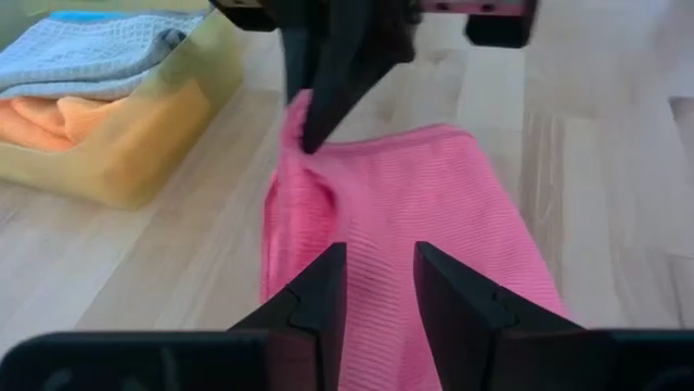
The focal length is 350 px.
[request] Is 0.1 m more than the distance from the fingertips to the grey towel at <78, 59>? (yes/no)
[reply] No.
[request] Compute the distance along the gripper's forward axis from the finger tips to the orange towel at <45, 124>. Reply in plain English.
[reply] Moving straight along its axis, the tool tip reaches the level of the orange towel at <45, 124> after 0.145 m.
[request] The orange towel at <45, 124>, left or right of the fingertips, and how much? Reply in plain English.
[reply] The lateral move that lines the hand up with the orange towel at <45, 124> is 0.220 m left.
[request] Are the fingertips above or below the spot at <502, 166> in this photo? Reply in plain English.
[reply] In the photo, the fingertips are below the spot at <502, 166>.
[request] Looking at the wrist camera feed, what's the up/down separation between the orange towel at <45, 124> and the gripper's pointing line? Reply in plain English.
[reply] In the end effector frame, the vertical misalignment between the approach axis and the orange towel at <45, 124> is 0.022 m up.
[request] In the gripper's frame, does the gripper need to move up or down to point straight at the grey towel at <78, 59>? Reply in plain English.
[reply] For pointing at the grey towel at <78, 59>, the required vertical shift in the gripper's frame is up.
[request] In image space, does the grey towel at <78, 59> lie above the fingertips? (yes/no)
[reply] Yes.
